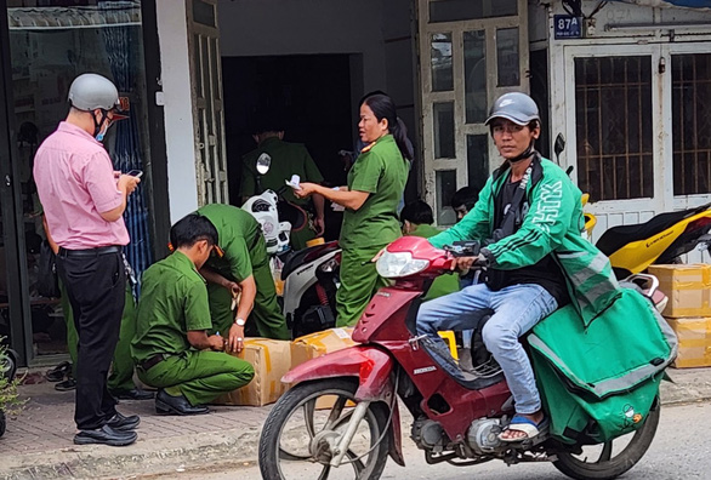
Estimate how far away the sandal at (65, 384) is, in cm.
773.0
